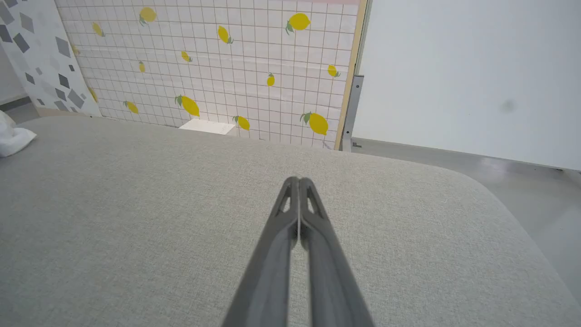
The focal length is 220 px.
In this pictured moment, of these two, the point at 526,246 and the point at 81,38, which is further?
the point at 81,38

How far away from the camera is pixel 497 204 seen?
354 millimetres

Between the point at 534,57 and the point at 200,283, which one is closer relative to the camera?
the point at 200,283

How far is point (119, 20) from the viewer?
840 millimetres

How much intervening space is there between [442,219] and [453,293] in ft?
0.354

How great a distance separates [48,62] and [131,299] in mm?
1460

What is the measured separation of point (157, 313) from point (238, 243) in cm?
9.1

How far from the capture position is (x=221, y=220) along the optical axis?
268 millimetres

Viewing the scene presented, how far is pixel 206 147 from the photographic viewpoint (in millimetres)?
407

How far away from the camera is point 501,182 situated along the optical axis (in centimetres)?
97.6

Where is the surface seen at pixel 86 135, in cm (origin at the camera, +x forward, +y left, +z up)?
(43.7, 40.7, 5.6)

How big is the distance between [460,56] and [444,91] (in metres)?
0.131

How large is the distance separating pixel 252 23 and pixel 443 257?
81.6 cm

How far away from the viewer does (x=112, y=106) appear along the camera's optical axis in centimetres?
109.0

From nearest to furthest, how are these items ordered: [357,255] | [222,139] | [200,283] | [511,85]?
[200,283] < [357,255] < [222,139] < [511,85]

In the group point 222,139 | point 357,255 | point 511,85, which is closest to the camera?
point 357,255

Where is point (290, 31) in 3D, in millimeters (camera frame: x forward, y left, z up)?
(732, -3, 432)

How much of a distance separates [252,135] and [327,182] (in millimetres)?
698

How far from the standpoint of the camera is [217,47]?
32.03 inches

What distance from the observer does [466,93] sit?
0.856m

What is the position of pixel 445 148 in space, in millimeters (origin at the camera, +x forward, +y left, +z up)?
(989, -700, 65)

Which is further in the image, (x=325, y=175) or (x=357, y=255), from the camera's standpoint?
(x=325, y=175)

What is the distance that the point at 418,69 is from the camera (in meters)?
0.851
